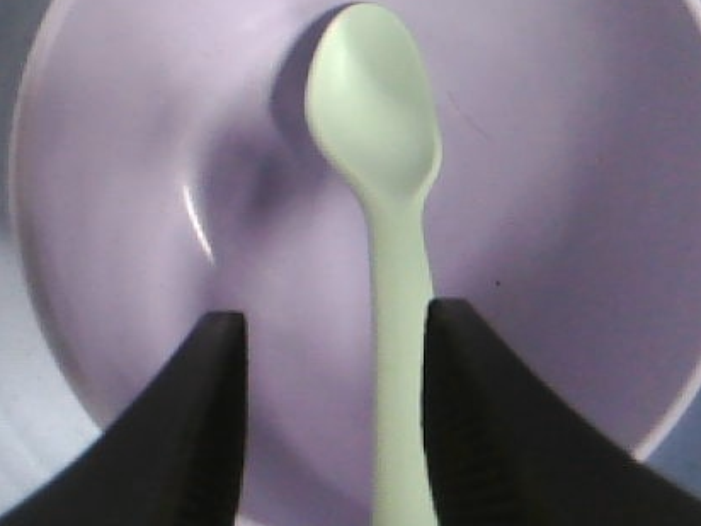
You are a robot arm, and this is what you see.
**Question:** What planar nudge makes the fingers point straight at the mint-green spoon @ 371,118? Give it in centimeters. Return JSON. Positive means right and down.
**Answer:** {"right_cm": 1.0, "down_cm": -0.8}

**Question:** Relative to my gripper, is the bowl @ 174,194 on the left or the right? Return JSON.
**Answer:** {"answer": "left"}

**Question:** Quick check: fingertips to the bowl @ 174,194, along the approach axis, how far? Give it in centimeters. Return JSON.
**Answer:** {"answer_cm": 7.6}

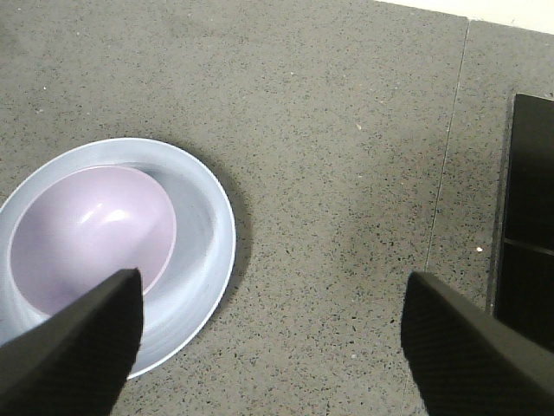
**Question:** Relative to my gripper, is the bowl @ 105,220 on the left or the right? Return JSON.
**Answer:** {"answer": "left"}

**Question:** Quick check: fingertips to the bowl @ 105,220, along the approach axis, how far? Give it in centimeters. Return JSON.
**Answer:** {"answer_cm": 27.4}

